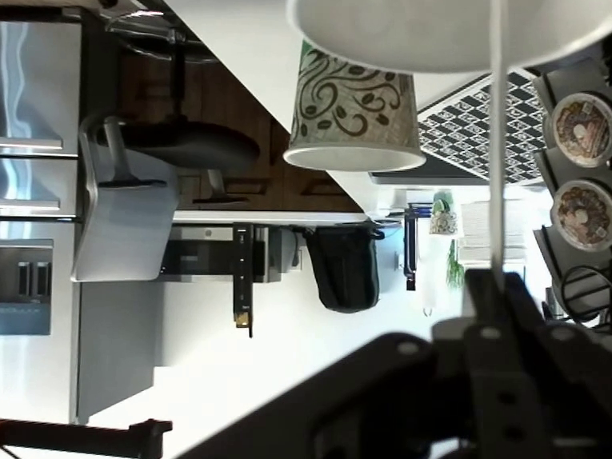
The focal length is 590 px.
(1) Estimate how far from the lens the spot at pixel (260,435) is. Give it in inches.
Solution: I'd estimate 3.7 in.
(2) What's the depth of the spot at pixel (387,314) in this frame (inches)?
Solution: It's roughly 132.2 in from the lens.
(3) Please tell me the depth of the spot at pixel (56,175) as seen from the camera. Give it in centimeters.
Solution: About 280.4 cm from the camera.
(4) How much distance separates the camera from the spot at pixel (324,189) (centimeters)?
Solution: About 290.3 cm from the camera.
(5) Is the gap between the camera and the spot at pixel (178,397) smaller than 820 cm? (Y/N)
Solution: Y.
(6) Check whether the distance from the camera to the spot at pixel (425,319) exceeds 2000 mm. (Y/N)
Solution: Y.
